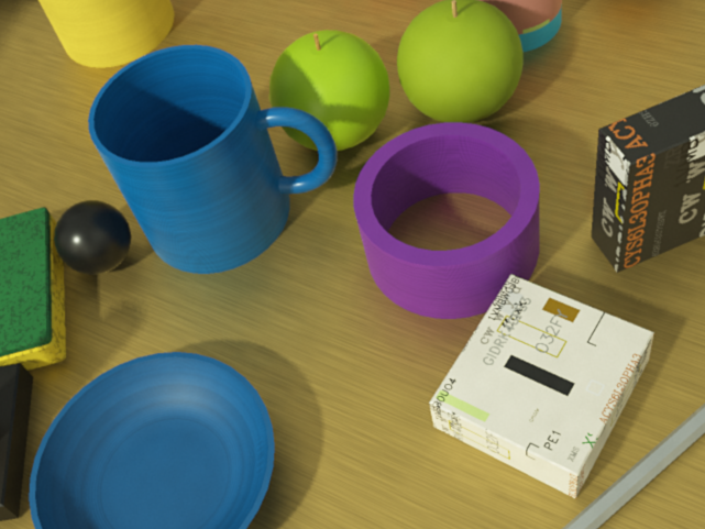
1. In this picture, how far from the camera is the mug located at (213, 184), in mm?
476 millimetres
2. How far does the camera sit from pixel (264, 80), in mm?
618 millimetres
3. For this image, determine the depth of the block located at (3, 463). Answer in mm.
460 millimetres
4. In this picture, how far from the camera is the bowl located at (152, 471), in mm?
460 millimetres
